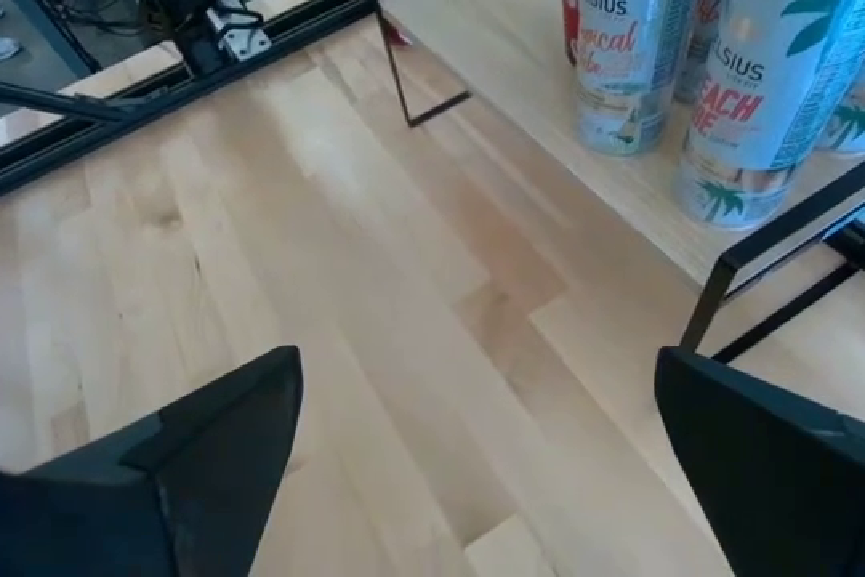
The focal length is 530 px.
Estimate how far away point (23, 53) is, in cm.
249.7
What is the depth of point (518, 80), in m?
0.385
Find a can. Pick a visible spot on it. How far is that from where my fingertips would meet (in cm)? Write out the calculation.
Where the fingertips would meet: pixel (486, 379), depth: about 10.9 cm
Can: pixel (793, 45), depth: about 19.4 cm
Forward = object depth - fingertip depth = 19.4 - 10.9 = 8.5 cm
Right of the fingertips: about 12.4 cm
Down from the fingertips: about -11.0 cm
Distance = sqrt(forward^2 + right^2 + down^2) = sqrt(8.5^2 + 12.4^2 + (-11.0)^2) = 18.6 cm
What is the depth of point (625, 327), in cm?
42.3
